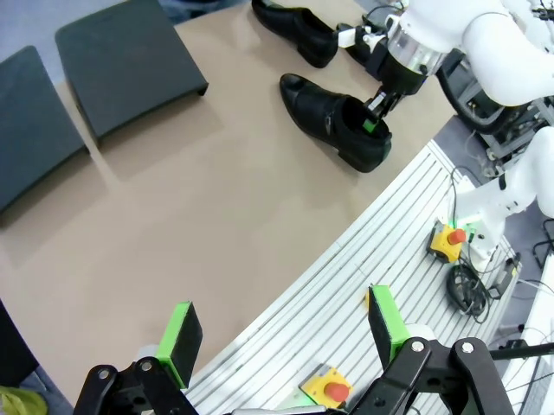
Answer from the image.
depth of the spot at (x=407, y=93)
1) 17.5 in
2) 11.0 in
1
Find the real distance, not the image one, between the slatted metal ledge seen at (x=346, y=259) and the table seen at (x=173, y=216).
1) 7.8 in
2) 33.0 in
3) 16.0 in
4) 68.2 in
3
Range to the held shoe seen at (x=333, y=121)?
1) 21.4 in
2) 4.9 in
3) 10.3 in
1
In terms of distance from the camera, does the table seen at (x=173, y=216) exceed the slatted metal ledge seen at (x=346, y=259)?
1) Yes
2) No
2
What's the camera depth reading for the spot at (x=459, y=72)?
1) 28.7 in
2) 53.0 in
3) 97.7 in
3
